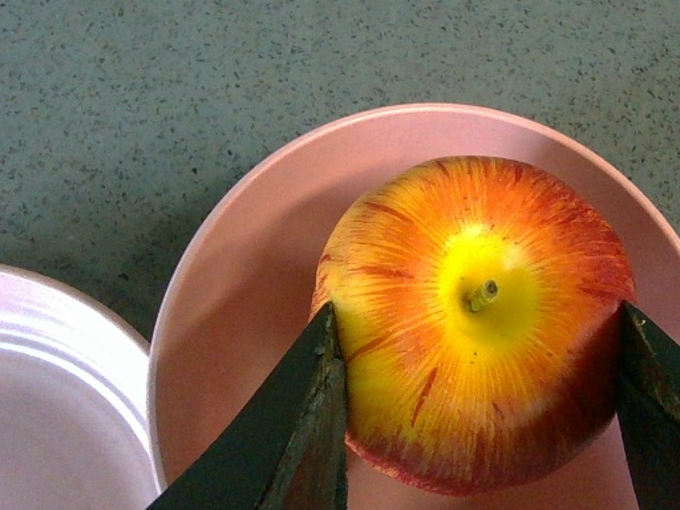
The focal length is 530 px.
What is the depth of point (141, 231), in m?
0.186
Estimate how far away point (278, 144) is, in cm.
20.8
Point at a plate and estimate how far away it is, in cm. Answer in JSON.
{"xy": [72, 449], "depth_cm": 14.8}
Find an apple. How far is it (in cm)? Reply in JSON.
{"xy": [474, 278], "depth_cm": 9.4}
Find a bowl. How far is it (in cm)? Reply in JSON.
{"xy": [235, 307], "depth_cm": 13.4}
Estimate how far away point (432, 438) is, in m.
0.085
